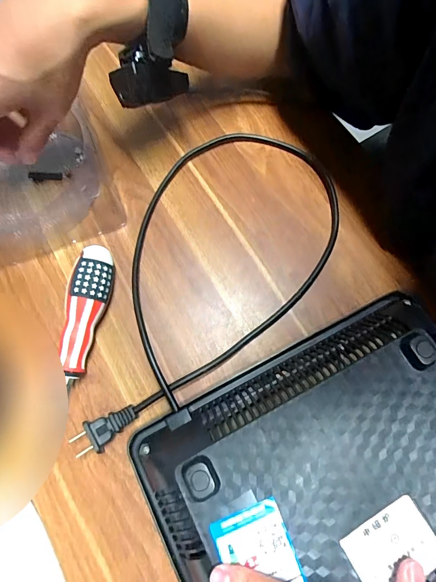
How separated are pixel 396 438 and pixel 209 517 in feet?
0.448

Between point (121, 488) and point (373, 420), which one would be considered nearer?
point (373, 420)

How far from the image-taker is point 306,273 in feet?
1.094

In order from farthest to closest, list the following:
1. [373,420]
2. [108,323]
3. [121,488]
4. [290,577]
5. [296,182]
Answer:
[296,182] > [108,323] > [121,488] > [373,420] > [290,577]

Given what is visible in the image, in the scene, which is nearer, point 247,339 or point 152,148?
point 247,339

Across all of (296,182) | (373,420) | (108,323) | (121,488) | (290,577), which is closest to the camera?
(290,577)

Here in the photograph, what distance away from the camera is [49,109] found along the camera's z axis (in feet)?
0.909

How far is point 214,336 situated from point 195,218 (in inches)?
4.77

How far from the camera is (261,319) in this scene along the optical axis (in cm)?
31.8

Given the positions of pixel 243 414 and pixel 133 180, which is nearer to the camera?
pixel 243 414

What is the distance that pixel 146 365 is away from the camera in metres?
0.309

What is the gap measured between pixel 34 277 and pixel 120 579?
26.2 cm

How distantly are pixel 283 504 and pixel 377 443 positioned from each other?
76 mm

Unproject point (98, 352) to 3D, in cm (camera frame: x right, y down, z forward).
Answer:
(-10.6, 5.5, 31.0)

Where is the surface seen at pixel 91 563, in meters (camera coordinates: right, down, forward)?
(-0.095, 0.205, 0.262)

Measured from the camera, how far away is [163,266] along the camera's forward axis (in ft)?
1.114

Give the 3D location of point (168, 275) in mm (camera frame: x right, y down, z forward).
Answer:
(-48, -15, 337)

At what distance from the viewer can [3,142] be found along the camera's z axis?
33.6 centimetres

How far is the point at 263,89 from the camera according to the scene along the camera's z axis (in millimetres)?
385

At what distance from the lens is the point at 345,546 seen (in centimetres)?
22.1

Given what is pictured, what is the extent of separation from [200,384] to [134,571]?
0.466 ft

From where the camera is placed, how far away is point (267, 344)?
1.026 ft

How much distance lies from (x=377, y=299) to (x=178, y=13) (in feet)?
0.947
